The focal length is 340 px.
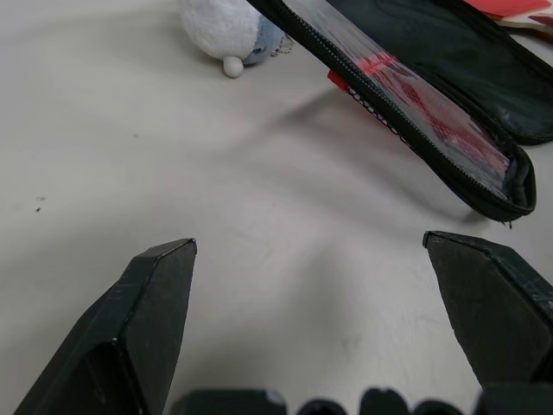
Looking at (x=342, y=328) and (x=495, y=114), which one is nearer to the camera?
(x=342, y=328)

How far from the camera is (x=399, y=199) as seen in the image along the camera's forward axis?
6.77 inches

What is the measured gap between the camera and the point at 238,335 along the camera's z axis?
0.392 ft

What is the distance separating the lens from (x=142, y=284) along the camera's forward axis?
69 millimetres

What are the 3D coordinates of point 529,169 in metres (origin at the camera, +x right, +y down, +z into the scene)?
(0.133, -0.021, 0.178)

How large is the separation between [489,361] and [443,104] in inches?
6.74

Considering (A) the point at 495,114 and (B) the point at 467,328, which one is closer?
(B) the point at 467,328

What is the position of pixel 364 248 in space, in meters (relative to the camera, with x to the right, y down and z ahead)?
(0.039, 0.018, 0.151)

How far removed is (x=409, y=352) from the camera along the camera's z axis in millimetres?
125

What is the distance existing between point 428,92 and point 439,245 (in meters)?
0.143

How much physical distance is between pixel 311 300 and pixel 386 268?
0.124 ft

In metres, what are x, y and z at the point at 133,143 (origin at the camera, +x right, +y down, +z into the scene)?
(-0.073, -0.033, 0.174)

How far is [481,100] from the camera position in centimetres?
22.5

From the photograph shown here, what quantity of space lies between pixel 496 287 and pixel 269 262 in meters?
0.086

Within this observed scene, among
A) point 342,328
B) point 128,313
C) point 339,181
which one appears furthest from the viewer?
point 339,181

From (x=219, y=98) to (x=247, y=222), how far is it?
3.63 inches

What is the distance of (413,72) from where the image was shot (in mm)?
217

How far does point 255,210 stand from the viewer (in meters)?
0.156

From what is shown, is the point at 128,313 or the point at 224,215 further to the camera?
the point at 224,215

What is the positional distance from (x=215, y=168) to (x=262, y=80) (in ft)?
0.274

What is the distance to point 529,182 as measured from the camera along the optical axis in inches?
6.59

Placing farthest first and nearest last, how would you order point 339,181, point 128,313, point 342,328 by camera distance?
point 339,181 → point 342,328 → point 128,313

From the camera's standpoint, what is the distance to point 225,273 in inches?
5.29
